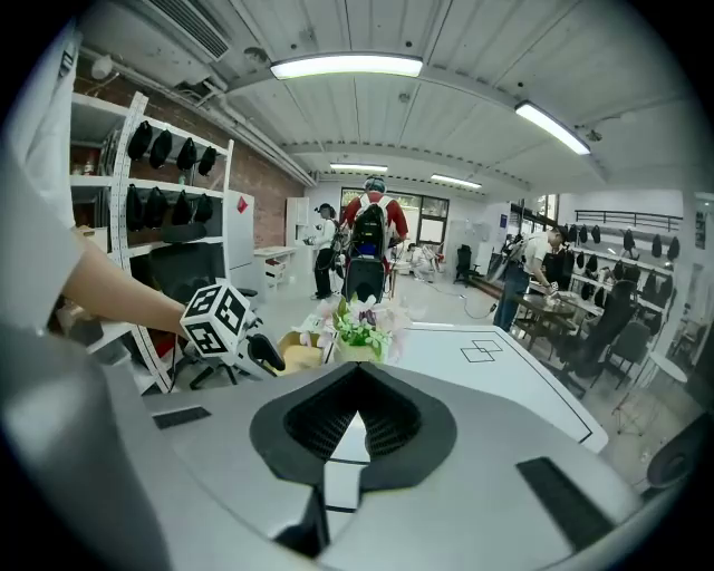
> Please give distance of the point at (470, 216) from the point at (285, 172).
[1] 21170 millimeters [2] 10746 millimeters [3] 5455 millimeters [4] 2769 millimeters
[3] 5455 millimeters
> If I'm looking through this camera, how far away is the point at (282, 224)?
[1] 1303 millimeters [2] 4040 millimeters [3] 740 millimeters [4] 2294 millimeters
[2] 4040 millimeters
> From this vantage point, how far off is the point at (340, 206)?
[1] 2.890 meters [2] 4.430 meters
[2] 4.430 meters
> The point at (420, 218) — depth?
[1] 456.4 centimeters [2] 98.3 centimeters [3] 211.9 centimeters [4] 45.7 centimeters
[1] 456.4 centimeters
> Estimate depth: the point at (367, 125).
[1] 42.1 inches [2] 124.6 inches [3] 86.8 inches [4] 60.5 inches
[3] 86.8 inches
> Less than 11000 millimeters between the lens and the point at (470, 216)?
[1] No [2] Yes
[2] Yes
